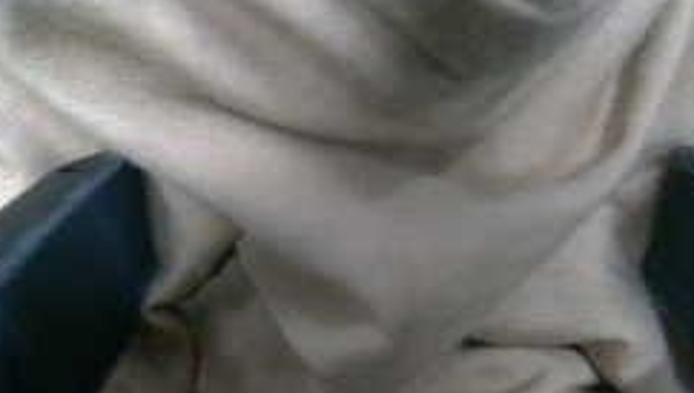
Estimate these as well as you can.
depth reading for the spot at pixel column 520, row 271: 7 cm
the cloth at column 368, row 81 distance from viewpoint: 6 cm
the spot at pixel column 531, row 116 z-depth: 7 cm
